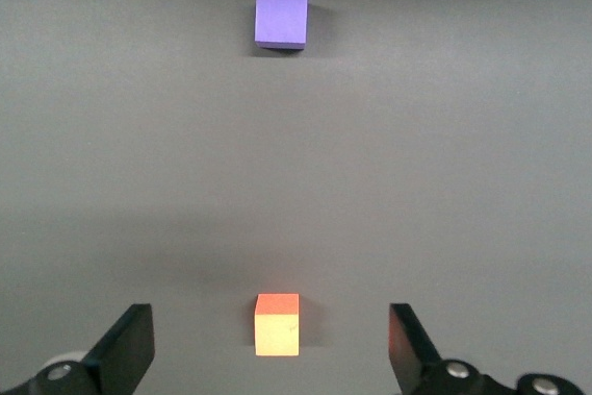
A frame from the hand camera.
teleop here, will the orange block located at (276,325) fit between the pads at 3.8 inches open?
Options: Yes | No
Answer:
Yes
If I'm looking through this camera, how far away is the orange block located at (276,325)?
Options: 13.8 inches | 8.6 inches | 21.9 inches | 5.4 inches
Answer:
21.9 inches
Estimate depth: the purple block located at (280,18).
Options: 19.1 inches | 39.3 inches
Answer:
19.1 inches
